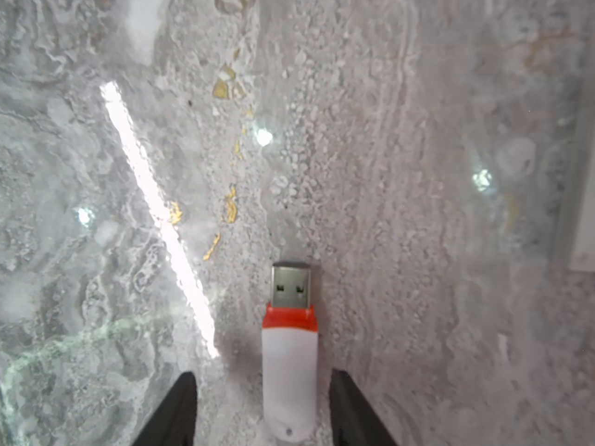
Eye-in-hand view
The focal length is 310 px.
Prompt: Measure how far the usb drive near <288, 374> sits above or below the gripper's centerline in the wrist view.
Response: up: 0.1 inches

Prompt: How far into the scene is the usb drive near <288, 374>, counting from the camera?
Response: 3.8 inches

